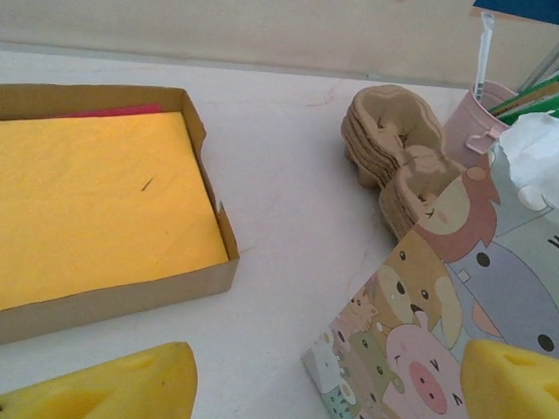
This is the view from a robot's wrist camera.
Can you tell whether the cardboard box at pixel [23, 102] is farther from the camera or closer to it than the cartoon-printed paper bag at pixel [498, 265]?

farther

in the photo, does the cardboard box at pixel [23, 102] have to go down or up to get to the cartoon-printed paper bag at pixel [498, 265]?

down

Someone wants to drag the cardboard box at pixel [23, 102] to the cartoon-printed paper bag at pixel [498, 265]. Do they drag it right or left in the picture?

right

